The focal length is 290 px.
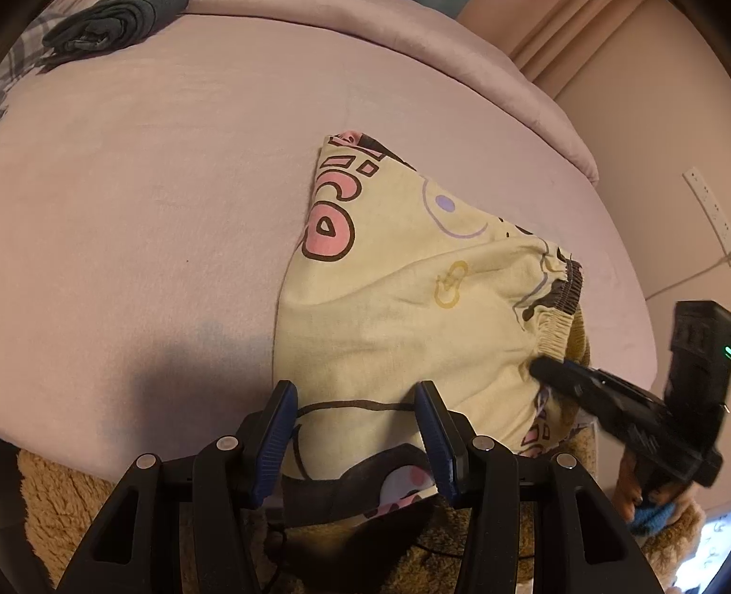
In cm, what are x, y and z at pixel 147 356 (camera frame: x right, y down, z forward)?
(-9.5, 2.5, 10.1)

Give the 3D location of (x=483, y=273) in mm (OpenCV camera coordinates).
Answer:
(70, -14, 163)

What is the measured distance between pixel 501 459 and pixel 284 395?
7.4 cm

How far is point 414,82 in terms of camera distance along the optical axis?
374 mm

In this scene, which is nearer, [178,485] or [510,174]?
[178,485]

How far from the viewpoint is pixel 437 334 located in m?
0.14

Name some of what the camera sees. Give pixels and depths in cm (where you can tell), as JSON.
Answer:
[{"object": "power strip", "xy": [713, 215]}, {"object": "dark rolled garment", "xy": [109, 21]}, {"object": "pink bed sheet", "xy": [148, 200], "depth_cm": 12.8}, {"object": "tan fleece blanket", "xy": [53, 499]}]

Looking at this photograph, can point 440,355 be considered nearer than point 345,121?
Yes

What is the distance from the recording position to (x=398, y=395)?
122 mm

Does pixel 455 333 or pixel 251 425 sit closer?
pixel 251 425

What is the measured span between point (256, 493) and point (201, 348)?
76mm

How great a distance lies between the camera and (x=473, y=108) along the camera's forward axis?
0.43m

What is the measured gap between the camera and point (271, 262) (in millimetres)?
145

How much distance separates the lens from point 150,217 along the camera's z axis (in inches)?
4.93

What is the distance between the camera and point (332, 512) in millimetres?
99

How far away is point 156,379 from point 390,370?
10.3 centimetres

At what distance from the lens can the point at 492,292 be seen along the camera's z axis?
16.6cm

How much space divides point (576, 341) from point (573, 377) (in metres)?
0.06
